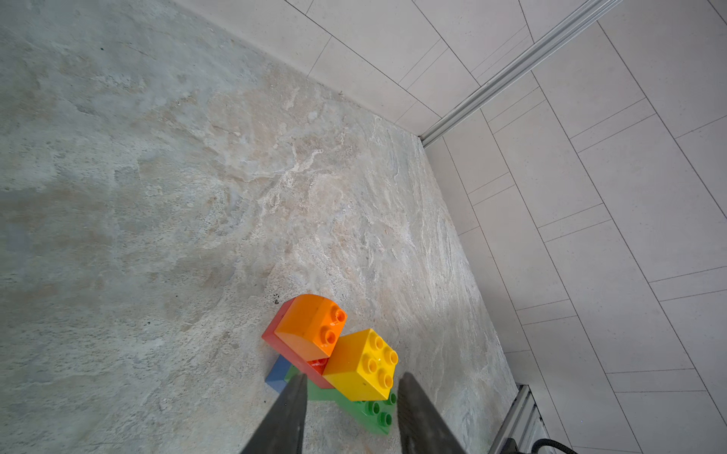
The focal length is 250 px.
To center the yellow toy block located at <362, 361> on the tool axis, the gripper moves 0.006 m right and 0.052 m down.
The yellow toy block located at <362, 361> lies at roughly 0.163 m from the camera.
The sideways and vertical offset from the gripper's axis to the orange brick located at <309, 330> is 0.027 m left and 0.032 m down.
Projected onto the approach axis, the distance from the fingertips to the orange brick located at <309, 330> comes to 0.056 m.
